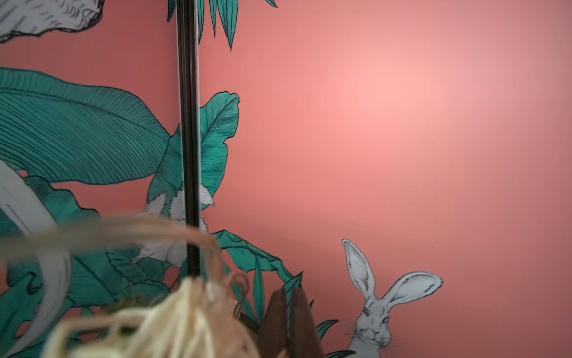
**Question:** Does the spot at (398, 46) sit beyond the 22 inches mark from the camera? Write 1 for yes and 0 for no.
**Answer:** 0

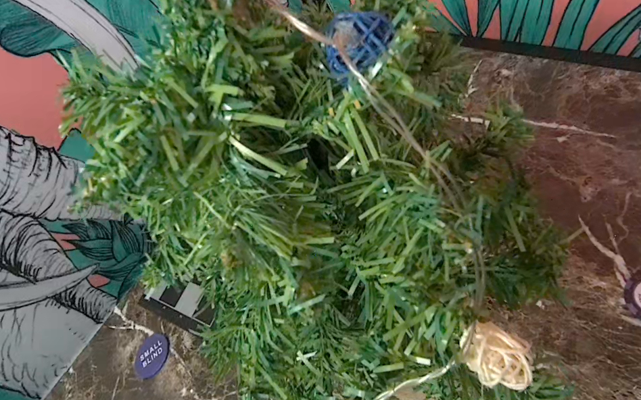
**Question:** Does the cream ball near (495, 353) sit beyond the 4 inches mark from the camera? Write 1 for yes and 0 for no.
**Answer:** 1

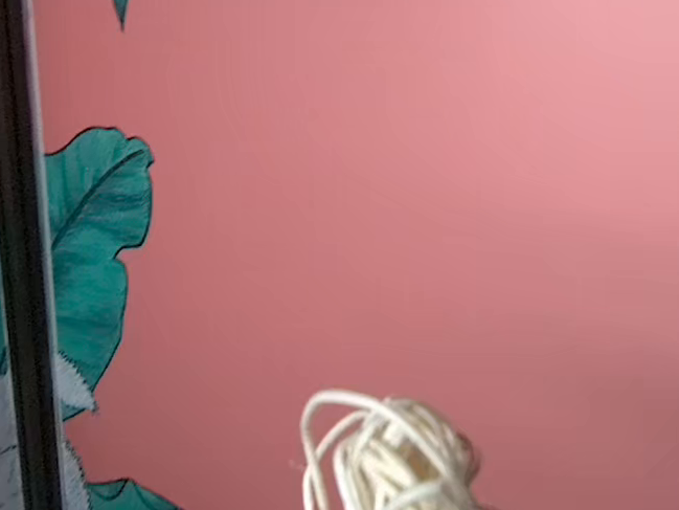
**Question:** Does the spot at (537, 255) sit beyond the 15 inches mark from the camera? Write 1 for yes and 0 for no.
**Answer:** 1

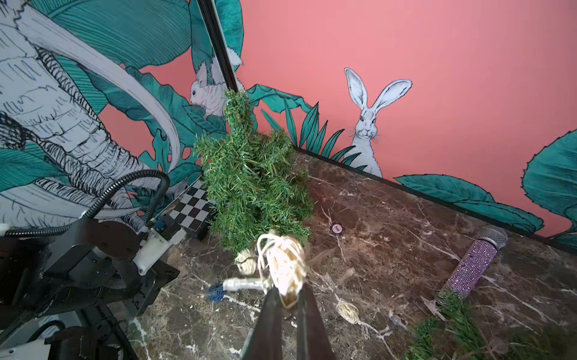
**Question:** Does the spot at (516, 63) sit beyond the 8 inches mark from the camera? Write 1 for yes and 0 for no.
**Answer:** 1

